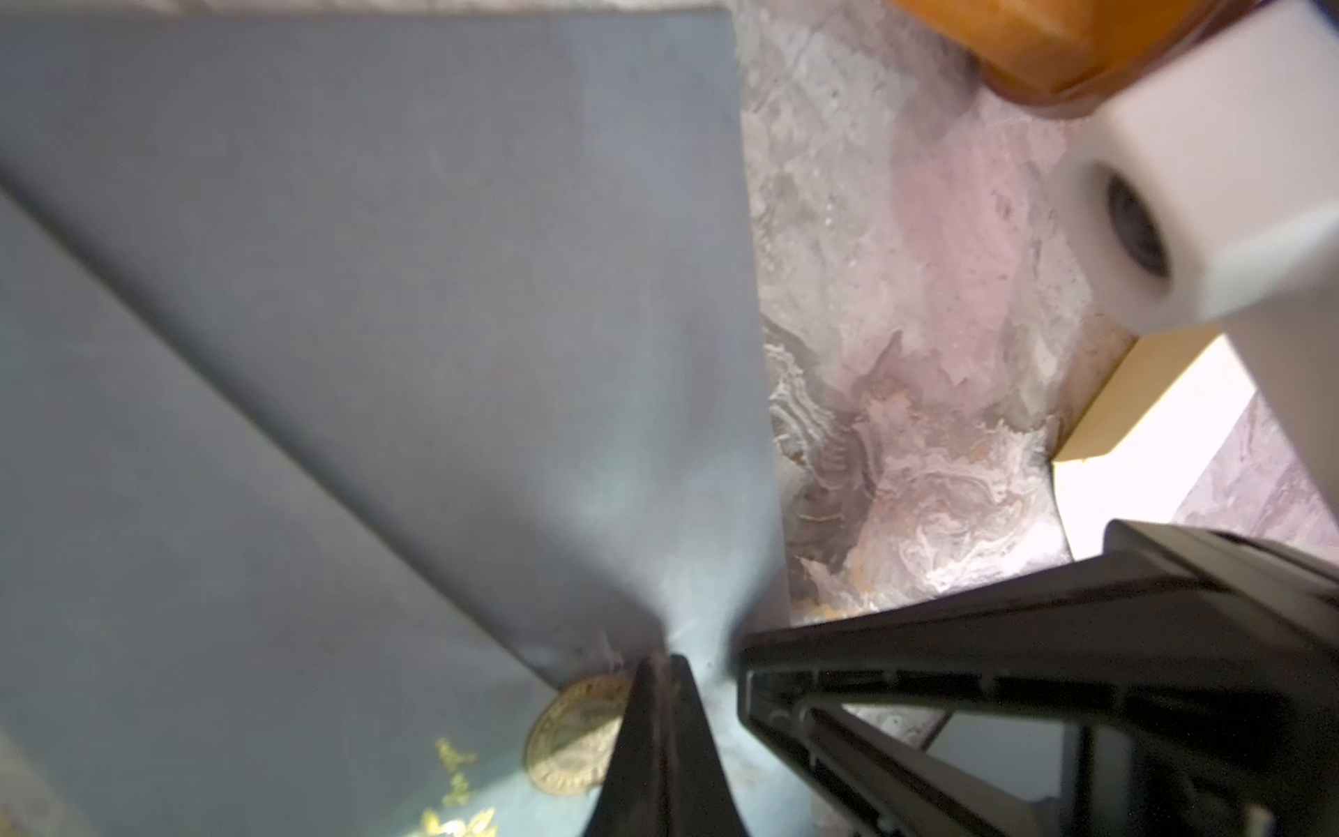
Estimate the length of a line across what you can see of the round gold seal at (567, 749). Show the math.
Actual span ≈ 2.4 cm
Edge pixels: (554, 795), (590, 677)
Apparent span = √((590 - 554)² + (795 - 677)²) = 123 px
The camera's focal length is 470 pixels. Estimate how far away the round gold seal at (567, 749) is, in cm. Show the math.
Distance from the camera = focal length × actual span / apparent span = 470 × 2.4 / 123 = 9.2 cm
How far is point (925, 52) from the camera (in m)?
0.095
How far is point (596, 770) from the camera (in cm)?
9.6
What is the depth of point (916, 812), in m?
0.086
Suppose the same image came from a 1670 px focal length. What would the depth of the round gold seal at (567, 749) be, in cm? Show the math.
Distance from the camera = focal length × actual span / apparent span = 1670 × 2.4 / 123 = 32.6 cm
